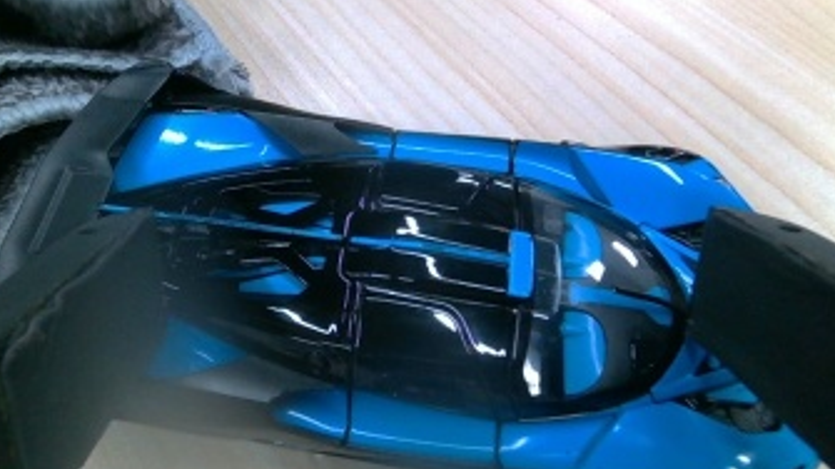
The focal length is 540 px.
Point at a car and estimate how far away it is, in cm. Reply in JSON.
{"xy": [424, 295], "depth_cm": 8.8}
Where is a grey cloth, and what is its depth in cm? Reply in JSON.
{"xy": [18, 3], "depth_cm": 11.5}
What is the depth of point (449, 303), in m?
0.09
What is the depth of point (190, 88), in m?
0.11
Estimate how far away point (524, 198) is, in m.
0.10
